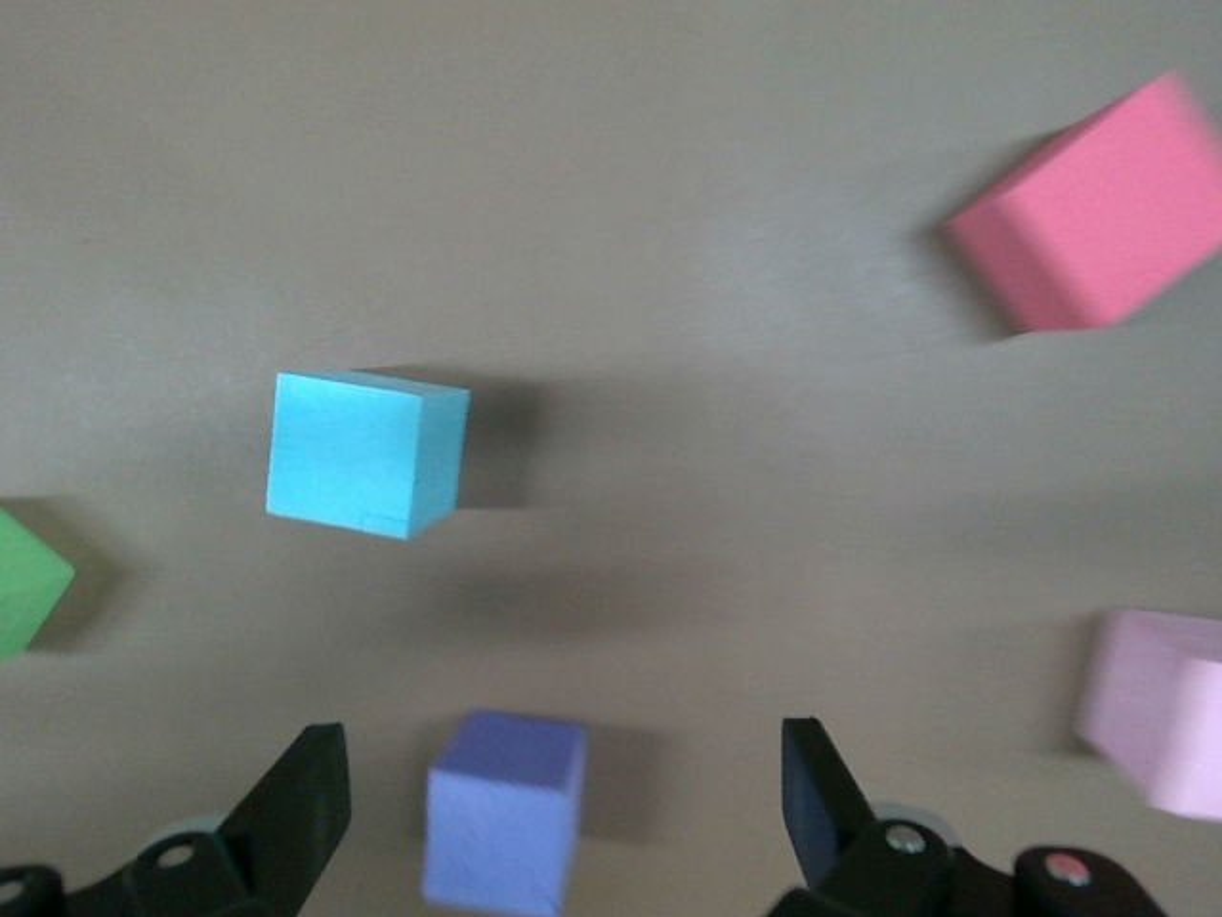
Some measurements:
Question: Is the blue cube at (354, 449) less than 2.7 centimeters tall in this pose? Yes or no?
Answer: no

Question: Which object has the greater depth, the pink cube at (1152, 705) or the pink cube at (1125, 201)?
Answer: the pink cube at (1152, 705)

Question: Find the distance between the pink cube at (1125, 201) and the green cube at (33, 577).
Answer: 50.0 centimeters

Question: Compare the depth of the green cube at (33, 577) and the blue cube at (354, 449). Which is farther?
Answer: the green cube

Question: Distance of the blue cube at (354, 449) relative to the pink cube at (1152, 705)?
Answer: 33.4 centimeters

